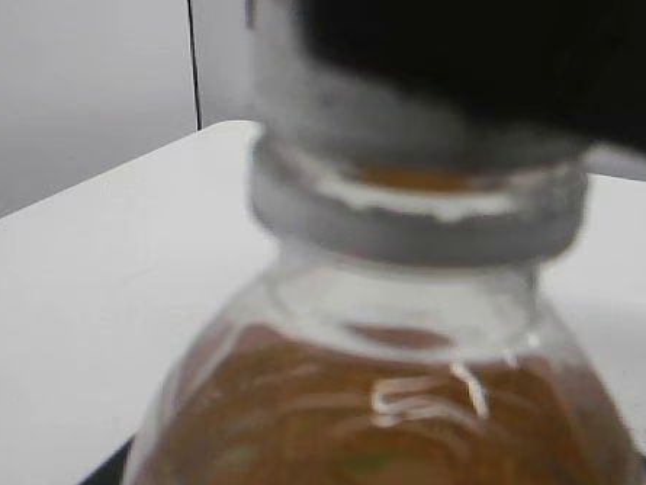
**Question:** Could you estimate how far the spot at pixel (108, 363) is from the camera? No need to be exact.
**Answer:** 37 cm

**Question:** Could you check if the spot at pixel (22, 312) is closer to the camera than 63 cm? (Y/N)
**Answer:** Y

**Question:** Which is further into the scene, the spot at pixel (129, 22) or the spot at pixel (645, 251)?
**Answer:** The spot at pixel (129, 22)

**Question:** What's the z-distance of the spot at pixel (174, 270) from the camera? No need to be exact.
**Answer:** 46 cm

